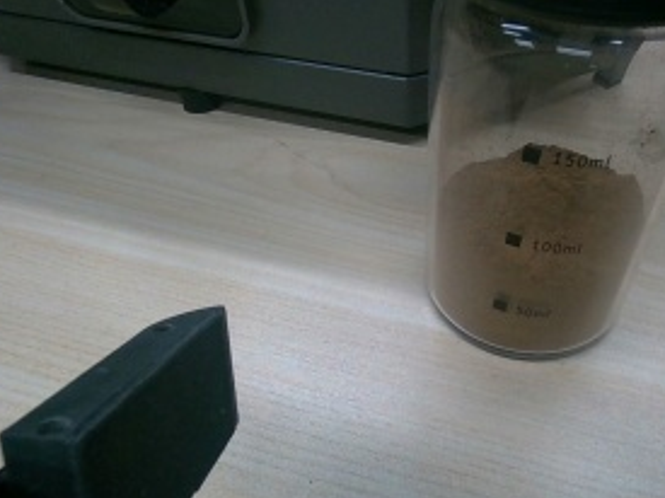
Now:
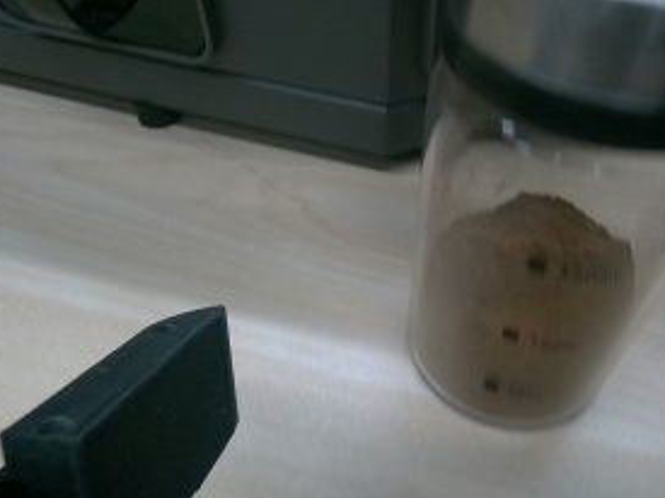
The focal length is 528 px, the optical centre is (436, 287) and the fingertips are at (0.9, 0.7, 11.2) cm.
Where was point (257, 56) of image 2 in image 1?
[288, 35]
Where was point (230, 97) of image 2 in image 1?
[264, 78]
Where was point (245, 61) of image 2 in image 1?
[277, 41]
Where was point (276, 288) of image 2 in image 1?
[304, 241]
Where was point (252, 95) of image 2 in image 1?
[283, 74]
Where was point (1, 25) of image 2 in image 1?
[66, 23]
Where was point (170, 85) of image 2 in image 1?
[211, 70]
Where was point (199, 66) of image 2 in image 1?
[237, 48]
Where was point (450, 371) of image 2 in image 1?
[462, 297]
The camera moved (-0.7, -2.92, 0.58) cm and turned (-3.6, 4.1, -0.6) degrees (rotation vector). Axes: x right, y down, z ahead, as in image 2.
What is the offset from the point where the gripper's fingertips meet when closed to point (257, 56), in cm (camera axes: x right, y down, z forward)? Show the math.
Same point in image 1: (288, 35)
Lens distortion: small
Corrected for the turn = (288, 35) rotated by (3.6, -4.1, 0.6) degrees = (244, -15)
Disparity in y = -15 − 56 = -71 px
Pixels from centre = -15 − 287 = -302 px
Depth = (focal length × move down − pixels from centre × move ahead) / disparity = (528 × (-2.92) − (-302) × 0.58) / (-71) = (-1541.76 − (-175.16)) / (-71) = -1366.6 / (-71) = 19.2 cm
Right of the camera = (x − centre x) × depth / focal length = (257 − 436) × 19.2 / 528 = -6.5 cm
Down from the camera = (y − centre y) × depth / focal length = (56 − 287) × 19.2 / 528 = -8.4 cm
From the fingertips = (right, down, depth) − fingertips = (-6.5, -8.4, 19.2) − (0.9, 0.7, 11.2) = (-7.4, -9.1, 8.0) cm
Would the fingertips close on that exact spot? no
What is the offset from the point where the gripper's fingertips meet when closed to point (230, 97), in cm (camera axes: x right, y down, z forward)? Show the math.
Same point in image 1: (264, 78)
Lens distortion: small
Corrected for the turn = (264, 78) rotated by (3.6, -4.1, 0.6) degrees = (218, 30)
Disparity in y = 30 − 97 = -67 px
Pixels from centre = 30 − 287 = -257 px
Depth = (focal length × move down − pixels from centre × move ahead) / disparity = (528 × (-2.92) − (-257) × 0.58) / (-67) = (-1541.76 − (-149.06)) / (-67) = -1392.7 / (-67) = 20.8 cm
Right of the camera = (x − centre x) × depth / focal length = (230 − 436) × 20.8 / 528 = -8.1 cm
Down from the camera = (y − centre y) × depth / focal length = (97 − 287) × 20.8 / 528 = -7.5 cm
From the fingertips = (right, down, depth) − fingertips = (-8.1, -7.5, 20.8) − (0.9, 0.7, 11.2) = (-9.0, -8.2, 9.6) cm
Would the fingertips close on that exact spot? no
